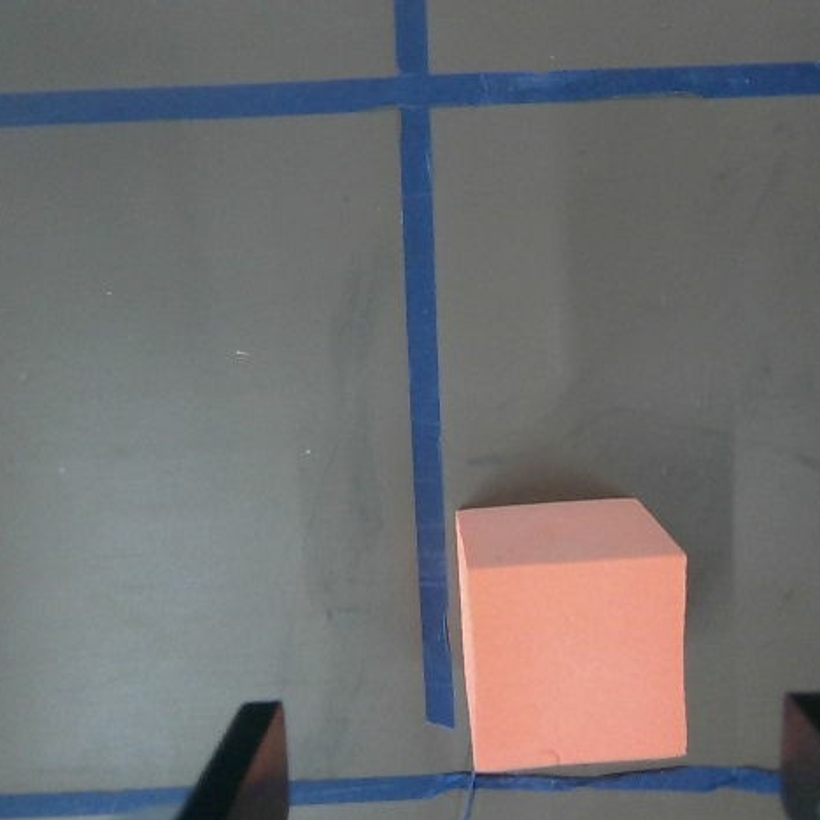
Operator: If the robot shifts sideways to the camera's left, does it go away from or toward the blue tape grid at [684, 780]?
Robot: Away from.
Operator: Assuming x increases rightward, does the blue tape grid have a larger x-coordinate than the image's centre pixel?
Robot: Yes.
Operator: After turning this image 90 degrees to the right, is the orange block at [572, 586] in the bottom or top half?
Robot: Bottom.
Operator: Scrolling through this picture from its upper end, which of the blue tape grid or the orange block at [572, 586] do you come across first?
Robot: The orange block.
